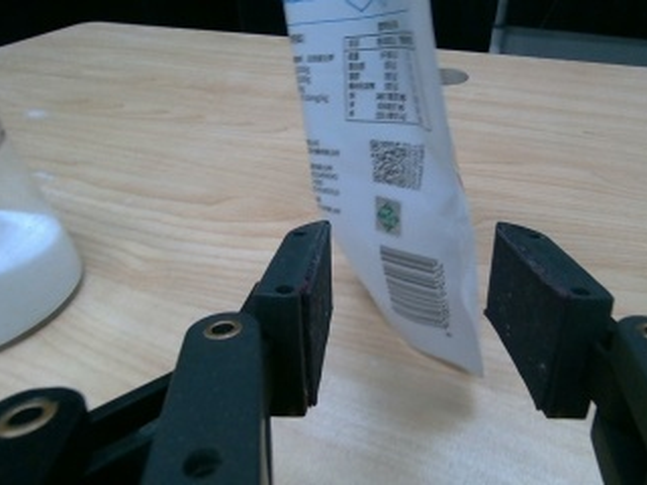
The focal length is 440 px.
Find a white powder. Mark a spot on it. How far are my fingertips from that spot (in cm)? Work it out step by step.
Where the fingertips would meet: at (410, 268), depth ~ 11.2 cm
White powder: at (15, 265), depth ~ 17.6 cm
Ahead = object depth - fingertip depth = 17.6 - 11.2 = 6.4 cm
Right of the fingertips ~ -15.5 cm
Down from the fingertips ~ 0.3 cm
Total distance = sqrt(ahead**2 + right**2 + down**2) = sqrt(6.4**2 + (-15.5)**2 + 0.3**2) = 16.8 cm
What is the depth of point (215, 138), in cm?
33.3
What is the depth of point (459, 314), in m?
0.149
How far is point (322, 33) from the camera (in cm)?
14.2
